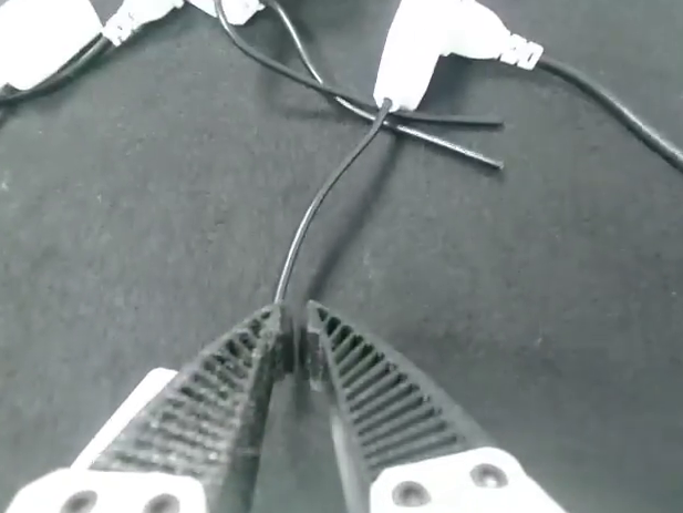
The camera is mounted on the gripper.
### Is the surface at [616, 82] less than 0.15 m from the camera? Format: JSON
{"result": false}

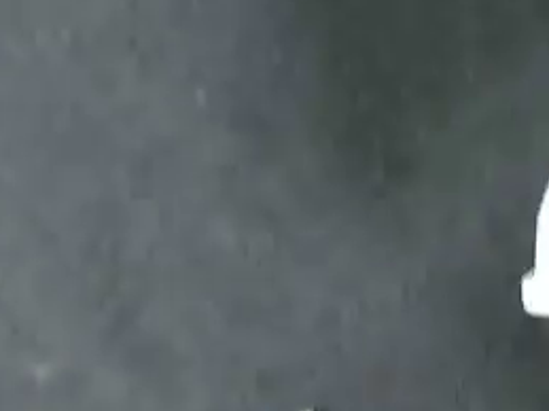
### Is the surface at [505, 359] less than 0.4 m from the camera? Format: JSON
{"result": true}

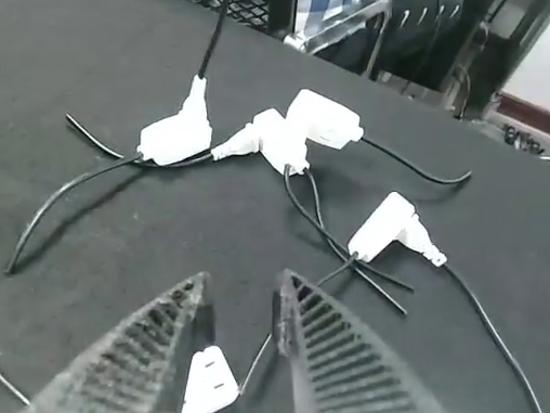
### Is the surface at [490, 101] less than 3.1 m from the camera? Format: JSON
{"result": true}

